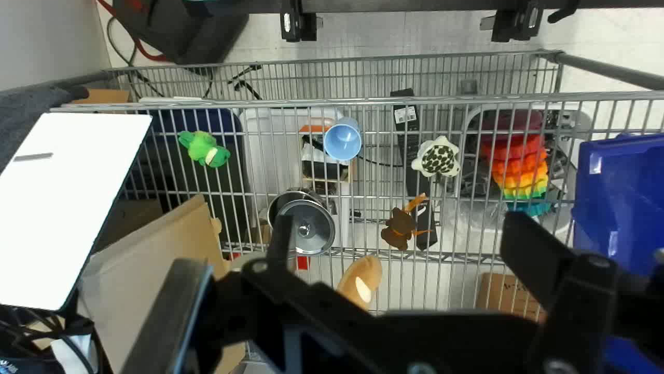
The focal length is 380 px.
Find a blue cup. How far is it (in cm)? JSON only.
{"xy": [342, 140], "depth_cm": 50.2}
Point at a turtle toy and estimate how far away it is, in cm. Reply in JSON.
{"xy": [438, 158], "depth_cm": 52.1}
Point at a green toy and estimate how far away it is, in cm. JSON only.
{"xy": [205, 148], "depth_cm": 57.6}
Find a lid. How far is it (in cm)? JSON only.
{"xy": [314, 229], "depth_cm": 58.0}
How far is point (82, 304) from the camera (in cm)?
49.9
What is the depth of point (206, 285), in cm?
10.6
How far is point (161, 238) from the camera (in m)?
0.59
